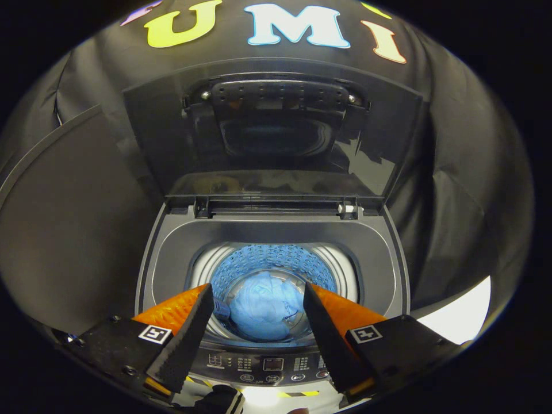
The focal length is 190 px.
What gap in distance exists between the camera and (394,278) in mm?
213

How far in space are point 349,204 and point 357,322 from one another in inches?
8.95

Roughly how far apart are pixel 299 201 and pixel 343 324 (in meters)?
0.21

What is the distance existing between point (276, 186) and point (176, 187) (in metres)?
0.15

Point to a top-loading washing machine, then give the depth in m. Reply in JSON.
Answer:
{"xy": [160, 253], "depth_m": 0.220}

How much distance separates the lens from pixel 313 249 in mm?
303

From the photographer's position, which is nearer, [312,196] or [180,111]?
[180,111]

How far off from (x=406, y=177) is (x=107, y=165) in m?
1.11

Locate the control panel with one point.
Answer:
(269,363)

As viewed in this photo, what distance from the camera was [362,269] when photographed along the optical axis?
0.905 ft

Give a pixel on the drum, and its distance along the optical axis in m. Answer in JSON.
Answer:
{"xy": [269, 259], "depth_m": 0.298}

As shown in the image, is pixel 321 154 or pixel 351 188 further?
pixel 351 188

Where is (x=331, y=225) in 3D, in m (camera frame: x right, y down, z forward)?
(0.083, 0.031, 0.272)

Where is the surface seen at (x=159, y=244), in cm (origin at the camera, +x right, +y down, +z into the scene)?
(-16.9, 6.2, 23.2)

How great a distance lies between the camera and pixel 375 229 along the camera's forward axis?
271 millimetres

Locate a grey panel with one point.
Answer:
[74, 219]

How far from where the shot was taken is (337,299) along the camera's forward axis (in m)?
0.11

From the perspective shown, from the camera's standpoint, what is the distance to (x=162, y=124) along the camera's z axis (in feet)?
0.56

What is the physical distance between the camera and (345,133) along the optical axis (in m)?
0.19

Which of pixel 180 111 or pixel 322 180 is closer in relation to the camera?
pixel 180 111

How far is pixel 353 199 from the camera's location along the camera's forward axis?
276 mm
